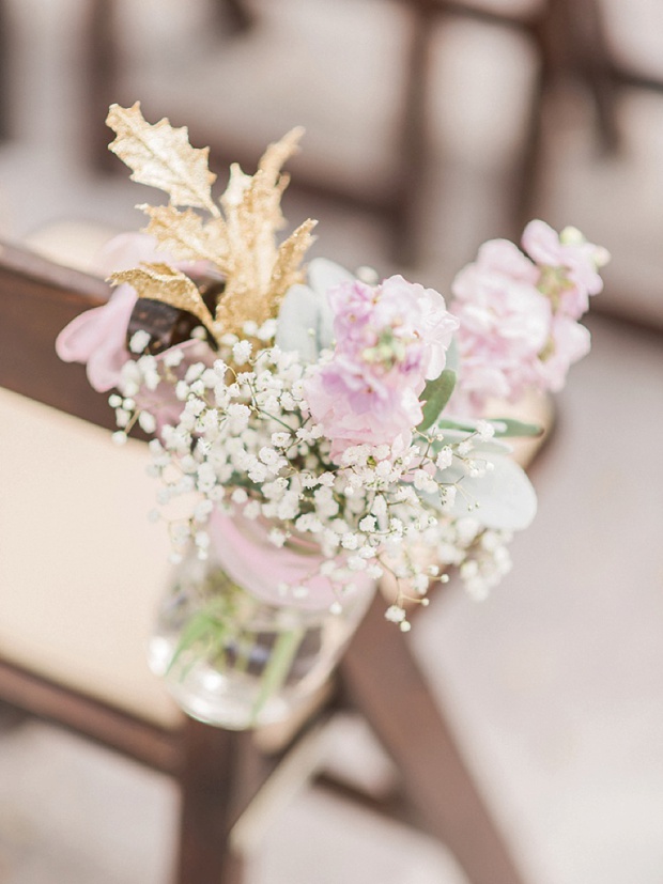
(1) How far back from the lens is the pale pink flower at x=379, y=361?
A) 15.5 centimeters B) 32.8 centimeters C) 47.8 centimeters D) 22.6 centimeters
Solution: C)
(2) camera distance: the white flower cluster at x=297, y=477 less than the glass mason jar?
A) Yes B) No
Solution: A)
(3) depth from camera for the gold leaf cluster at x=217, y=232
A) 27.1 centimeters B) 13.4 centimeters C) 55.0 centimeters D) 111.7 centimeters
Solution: C)
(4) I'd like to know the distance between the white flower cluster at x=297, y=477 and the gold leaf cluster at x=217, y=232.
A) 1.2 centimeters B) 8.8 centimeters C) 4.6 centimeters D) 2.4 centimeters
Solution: B)
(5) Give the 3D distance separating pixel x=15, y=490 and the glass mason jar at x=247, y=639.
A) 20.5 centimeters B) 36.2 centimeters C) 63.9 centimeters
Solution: A)
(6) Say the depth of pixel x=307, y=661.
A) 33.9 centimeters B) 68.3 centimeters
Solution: B)
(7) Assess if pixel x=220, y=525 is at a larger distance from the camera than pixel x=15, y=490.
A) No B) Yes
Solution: A)
